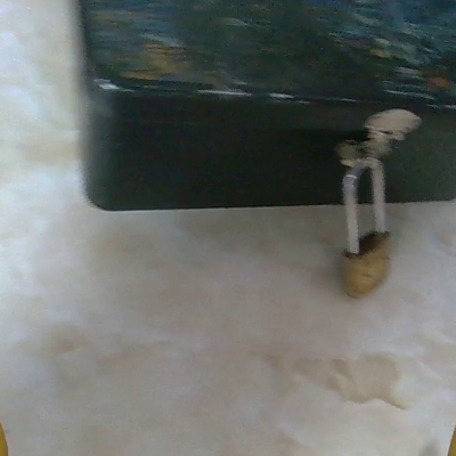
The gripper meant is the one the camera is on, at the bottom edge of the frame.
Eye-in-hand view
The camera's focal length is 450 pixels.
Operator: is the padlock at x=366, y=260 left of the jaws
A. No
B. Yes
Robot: A.
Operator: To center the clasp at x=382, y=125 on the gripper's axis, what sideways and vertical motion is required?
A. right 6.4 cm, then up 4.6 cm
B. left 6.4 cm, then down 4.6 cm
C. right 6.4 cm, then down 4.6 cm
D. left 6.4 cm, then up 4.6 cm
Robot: A.
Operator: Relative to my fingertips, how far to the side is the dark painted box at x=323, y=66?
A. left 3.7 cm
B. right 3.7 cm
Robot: B.
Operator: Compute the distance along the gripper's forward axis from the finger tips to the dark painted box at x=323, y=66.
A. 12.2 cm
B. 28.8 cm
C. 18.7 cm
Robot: A.
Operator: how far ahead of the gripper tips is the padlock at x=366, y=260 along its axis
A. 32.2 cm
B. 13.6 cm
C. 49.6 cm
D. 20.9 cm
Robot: B.
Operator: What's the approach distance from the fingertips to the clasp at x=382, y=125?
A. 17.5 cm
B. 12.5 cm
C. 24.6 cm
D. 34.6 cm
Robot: B.
